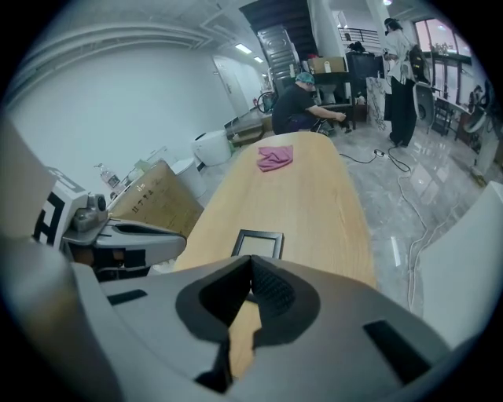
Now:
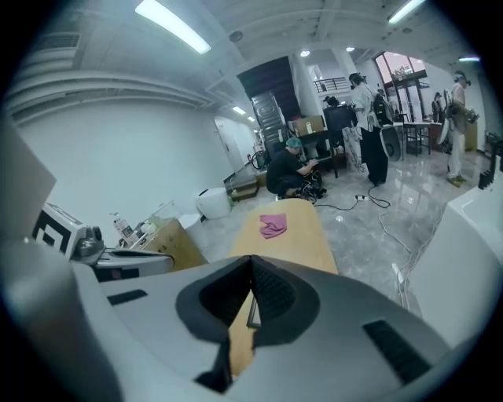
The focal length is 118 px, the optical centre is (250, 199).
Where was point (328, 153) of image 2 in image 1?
[348, 101]
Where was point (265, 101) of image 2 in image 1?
[274, 35]
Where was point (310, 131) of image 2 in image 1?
[328, 71]
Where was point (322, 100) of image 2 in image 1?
[345, 47]
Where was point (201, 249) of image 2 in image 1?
[196, 196]
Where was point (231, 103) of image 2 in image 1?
[233, 40]
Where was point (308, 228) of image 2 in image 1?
[322, 162]
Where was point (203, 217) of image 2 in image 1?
[202, 164]
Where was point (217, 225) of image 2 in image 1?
[216, 172]
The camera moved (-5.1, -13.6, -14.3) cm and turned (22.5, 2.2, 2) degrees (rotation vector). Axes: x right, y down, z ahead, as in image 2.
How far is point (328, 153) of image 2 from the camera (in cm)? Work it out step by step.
In image 1: (348, 101)
Lens distortion: too large to triangulate
Depth by eye ≈ 213.0 cm
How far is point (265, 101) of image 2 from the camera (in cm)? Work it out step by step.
In image 1: (274, 35)
Lens distortion: too large to triangulate
Depth by eye ≈ 208.8 cm
